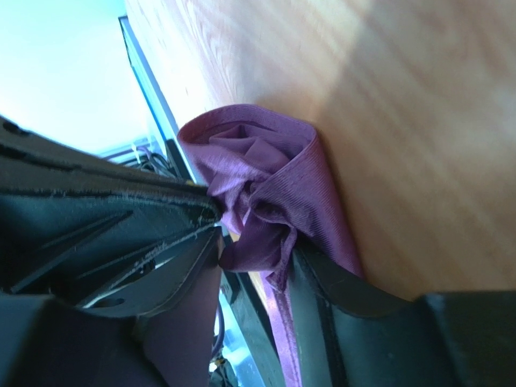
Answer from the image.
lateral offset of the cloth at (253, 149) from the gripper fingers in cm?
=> Left by 0.1cm.
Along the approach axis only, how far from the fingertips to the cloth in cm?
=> Around 1.4cm.
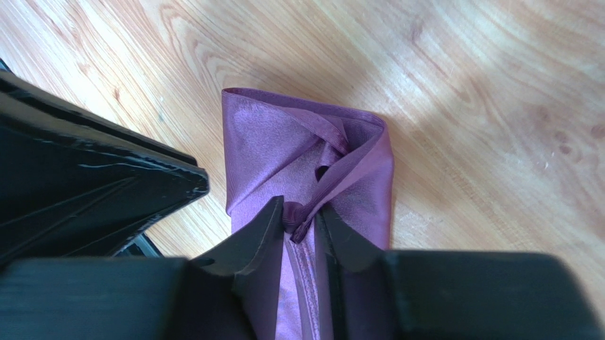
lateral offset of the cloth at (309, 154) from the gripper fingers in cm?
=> Right by 0.6cm.
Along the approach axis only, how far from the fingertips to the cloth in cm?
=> Around 2.1cm.
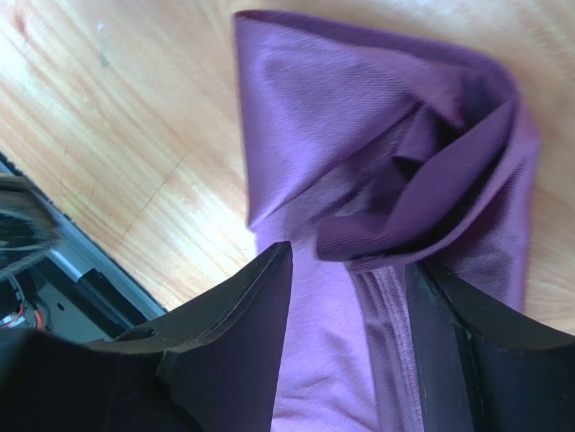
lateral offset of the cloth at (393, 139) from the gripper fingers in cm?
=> Right by 1.5cm.
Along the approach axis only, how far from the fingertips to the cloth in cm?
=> Around 2.1cm.
